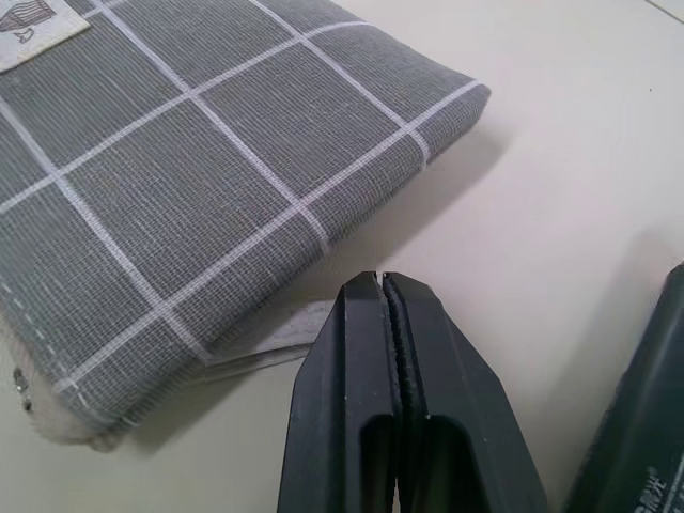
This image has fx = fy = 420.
front-most of pixel <72, 66>, pixel <620, 477> - pixel <620, 477>
pixel <19, 113> distance from viewpoint - 10.3 centimetres
more remote of pixel <408, 245> and pixel <644, 409> - pixel <408, 245>
